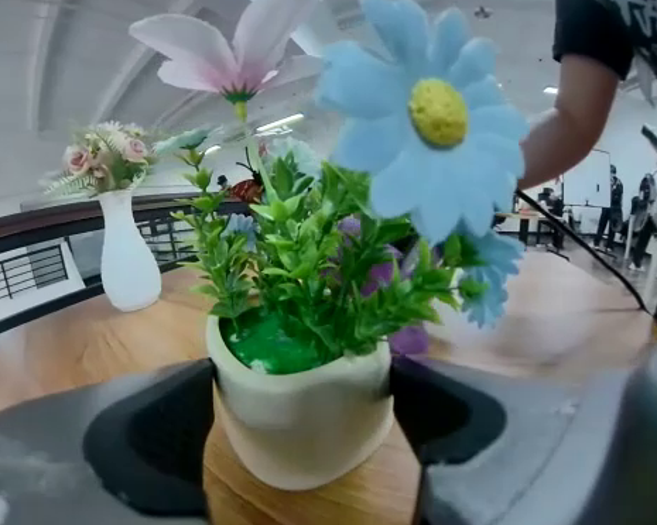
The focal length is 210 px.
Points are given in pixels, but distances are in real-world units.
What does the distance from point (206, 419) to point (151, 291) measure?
0.322 metres

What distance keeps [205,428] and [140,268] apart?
0.323 m

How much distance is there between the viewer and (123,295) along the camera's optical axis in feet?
0.808

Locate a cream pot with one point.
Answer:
(300, 415)

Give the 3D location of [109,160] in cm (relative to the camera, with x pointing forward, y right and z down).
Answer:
(18.4, -29.8, -14.2)

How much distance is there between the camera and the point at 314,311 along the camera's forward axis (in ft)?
0.319

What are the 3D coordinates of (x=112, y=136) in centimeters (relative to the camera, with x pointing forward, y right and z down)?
(17.5, -29.1, -17.4)

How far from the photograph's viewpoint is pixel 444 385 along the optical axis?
0.229 feet

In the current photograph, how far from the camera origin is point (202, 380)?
7.9 centimetres

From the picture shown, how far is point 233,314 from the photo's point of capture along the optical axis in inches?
4.08

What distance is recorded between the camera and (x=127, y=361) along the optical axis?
0.158m

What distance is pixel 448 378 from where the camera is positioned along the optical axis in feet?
0.239

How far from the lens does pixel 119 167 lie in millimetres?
199
